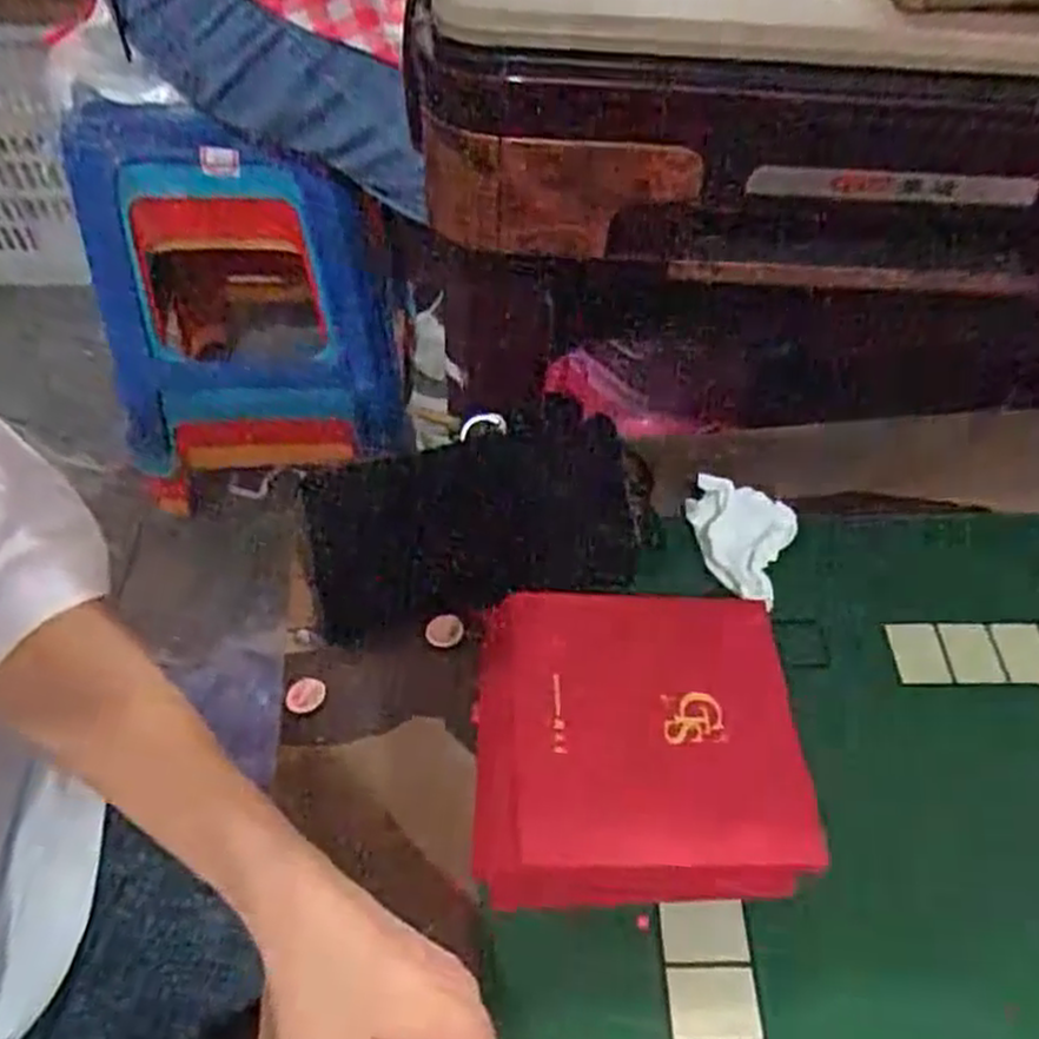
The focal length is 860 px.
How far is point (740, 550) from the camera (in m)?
0.506
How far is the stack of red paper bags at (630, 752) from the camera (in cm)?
42.8
